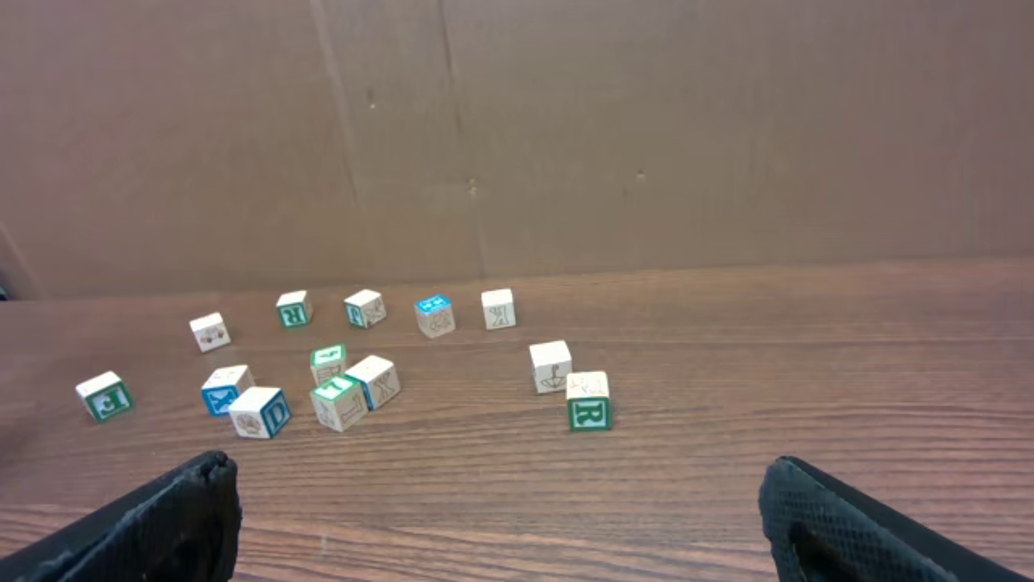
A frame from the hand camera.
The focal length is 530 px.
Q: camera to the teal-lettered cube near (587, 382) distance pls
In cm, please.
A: 38.6 cm
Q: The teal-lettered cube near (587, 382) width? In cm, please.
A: 3.0 cm
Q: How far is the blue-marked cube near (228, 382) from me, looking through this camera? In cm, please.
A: 45.4 cm
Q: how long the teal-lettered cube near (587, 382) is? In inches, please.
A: 1.7 in
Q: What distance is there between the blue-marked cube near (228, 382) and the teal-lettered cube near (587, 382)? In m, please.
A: 0.310 m
